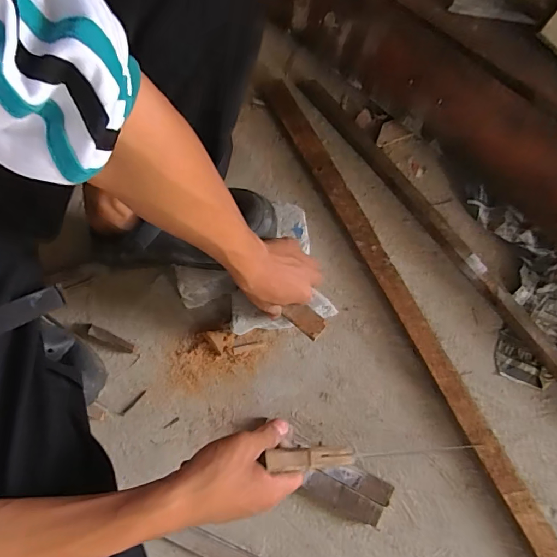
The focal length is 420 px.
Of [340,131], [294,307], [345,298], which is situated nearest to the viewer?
[294,307]

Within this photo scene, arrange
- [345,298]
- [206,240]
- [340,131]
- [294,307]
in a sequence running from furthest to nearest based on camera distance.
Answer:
[340,131] > [345,298] > [294,307] > [206,240]

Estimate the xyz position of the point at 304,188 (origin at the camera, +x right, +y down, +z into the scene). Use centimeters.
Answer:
(4.3, -15.1, 74.4)

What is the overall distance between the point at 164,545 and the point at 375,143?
707mm

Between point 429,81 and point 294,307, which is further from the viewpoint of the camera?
point 429,81

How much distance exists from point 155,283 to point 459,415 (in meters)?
0.511

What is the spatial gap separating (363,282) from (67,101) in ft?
1.807

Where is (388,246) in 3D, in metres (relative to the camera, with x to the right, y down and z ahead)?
(0.182, -0.051, 0.722)

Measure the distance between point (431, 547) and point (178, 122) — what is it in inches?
24.77

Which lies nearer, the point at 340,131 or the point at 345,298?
the point at 345,298

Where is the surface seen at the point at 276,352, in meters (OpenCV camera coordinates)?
(-0.004, 0.118, 0.657)

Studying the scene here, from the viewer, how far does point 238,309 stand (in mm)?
600

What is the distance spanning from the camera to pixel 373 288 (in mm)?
693

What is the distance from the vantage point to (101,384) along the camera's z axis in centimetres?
59.6

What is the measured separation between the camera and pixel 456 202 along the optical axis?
29.50 inches

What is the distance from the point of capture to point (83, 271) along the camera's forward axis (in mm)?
664

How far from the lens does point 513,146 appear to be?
2.244 ft

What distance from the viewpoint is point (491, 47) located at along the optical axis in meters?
0.700

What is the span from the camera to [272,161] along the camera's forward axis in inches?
29.93

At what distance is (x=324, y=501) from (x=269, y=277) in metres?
0.345

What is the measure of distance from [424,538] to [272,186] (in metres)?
0.603

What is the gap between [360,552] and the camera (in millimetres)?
573

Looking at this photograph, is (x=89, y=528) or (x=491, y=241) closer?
(x=89, y=528)
